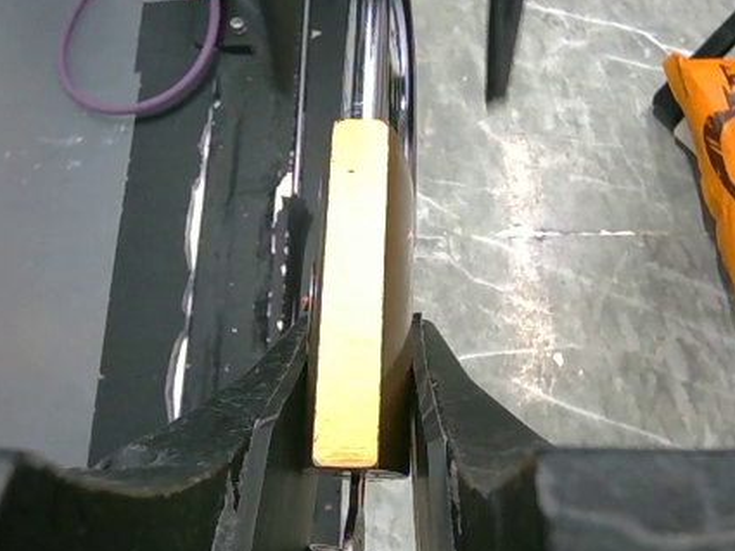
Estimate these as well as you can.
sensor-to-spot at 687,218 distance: 45 cm
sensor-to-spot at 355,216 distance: 10 cm
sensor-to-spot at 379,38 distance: 11 cm
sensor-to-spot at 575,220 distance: 45 cm
